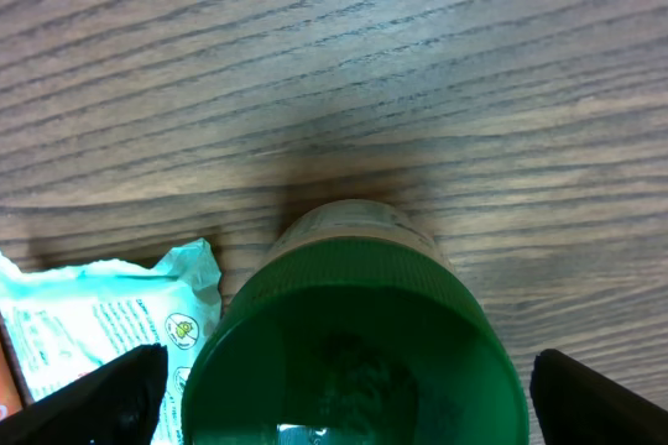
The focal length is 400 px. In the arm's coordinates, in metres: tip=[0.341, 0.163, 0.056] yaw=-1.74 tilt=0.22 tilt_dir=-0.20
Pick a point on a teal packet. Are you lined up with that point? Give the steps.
Teal packet: at (100, 308)
Where the gripper would land: (350, 368)
Error right in the picture ≈ -0.081 m
Error up in the picture ≈ -0.002 m
Picture right, in the arm's axes = (cos(yaw), sin(yaw)) = (cos(-1.74), sin(-1.74)) = (-0.168, -0.986)
Picture up, in the arm's axes = (-sin(yaw), cos(yaw)) = (0.986, -0.168)
Move = error right * picture right + error up * picture up = -0.081 * (-0.168, -0.986) + (-0.002) * (0.986, -0.168) = (0.012, 0.080) m
Target = tip + move = (0.341, 0.163) + (0.012, 0.080) = (0.353, 0.243) m
Distance to move = sqrt(0.012^2 + 0.080^2) = 0.081 m
Lined up (within 0.02 m)? 0.081 >= 0.02, so no
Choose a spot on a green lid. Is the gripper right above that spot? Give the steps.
Green lid: at (353, 356)
Where the gripper would land: (350, 368)
Error right in the picture ≈ 0.000 m
Error up in the picture ≈ 0.018 m
Picture right, in the arm's axes = (cos(yaw), sin(yaw)) = (cos(-1.74), sin(-1.74)) = (-0.168, -0.986)
Picture up, in the arm's axes = (-sin(yaw), cos(yaw)) = (0.986, -0.168)
Move = error right * picture right + error up * picture up = 0.000 * (-0.168, -0.986) + 0.018 * (0.986, -0.168) = (0.018, -0.003) m
Target = tip + move = (0.341, 0.163) + (0.018, -0.003) = (0.359, 0.160) m
Distance to move = sqrt(0.018^2 + (-0.003)^2) = 0.018 m
Lined up (within 0.02 m)? 0.018 < 0.02, so yes
